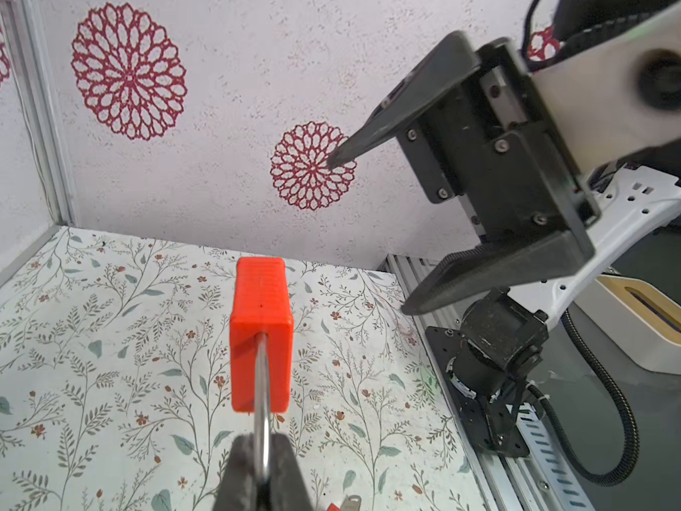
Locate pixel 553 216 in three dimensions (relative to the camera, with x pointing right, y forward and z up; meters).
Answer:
(0.098, 0.193, 0.017)

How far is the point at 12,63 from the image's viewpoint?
47.0 centimetres

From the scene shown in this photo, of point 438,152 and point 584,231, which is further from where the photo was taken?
point 438,152

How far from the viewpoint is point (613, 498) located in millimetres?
490

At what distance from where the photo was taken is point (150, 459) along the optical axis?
1.105 ft

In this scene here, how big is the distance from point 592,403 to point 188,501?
1.939 feet

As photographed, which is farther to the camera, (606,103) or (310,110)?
(310,110)

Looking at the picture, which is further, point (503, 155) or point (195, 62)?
point (195, 62)

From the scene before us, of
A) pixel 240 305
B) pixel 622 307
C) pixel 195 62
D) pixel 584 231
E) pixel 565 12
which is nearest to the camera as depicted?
pixel 240 305

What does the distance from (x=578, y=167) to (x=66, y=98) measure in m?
0.75

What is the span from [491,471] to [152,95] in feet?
2.44

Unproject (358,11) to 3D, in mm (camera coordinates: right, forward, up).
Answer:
(22, 566, 364)

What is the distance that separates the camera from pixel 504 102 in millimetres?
198

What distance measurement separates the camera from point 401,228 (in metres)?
0.79

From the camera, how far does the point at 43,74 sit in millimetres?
503

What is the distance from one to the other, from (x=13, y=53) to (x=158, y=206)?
1.116 ft

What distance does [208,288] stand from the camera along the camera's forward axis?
571 mm

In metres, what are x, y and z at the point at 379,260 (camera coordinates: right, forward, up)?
(0.079, 0.823, -0.012)

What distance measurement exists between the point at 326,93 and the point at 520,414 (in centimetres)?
56.2

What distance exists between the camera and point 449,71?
0.18 metres

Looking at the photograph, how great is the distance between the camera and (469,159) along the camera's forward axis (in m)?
0.22

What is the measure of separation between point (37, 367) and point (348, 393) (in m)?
0.42

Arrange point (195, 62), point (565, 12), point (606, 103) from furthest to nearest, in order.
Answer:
point (195, 62) → point (565, 12) → point (606, 103)
